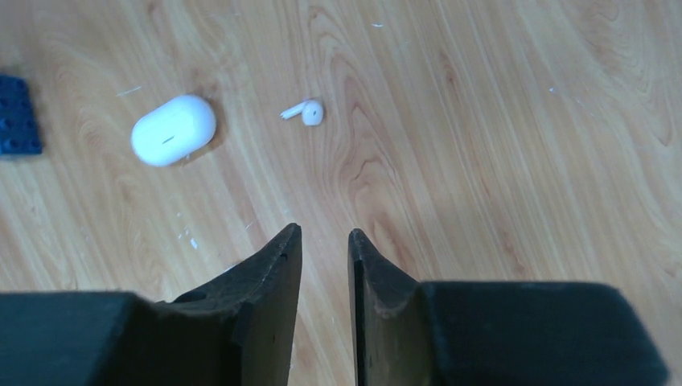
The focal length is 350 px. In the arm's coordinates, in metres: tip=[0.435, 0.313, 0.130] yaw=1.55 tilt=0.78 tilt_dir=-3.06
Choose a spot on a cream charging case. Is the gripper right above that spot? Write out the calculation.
Cream charging case: at (174, 130)
Where the gripper would land: (345, 200)
Error right in the picture: about -0.122 m
Error up in the picture: about 0.052 m
Picture right, in the arm's axes = (cos(yaw), sin(yaw)) = (cos(1.55), sin(1.55)) = (0.021, 1.000)
Picture up, in the arm's axes = (-sin(yaw), cos(yaw)) = (-1.000, 0.021)
Move = error right * picture right + error up * picture up = -0.122 * (0.021, 1.000) + 0.052 * (-1.000, 0.021) = (-0.055, -0.121) m
Goal = tip + move = (0.435, 0.313) + (-0.055, -0.121) = (0.380, 0.192) m
Length of the move = sqrt((-0.055)^2 + (-0.121)^2) = 0.133 m
Lined up (within 0.02 m)? 0.133 >= 0.02, so no
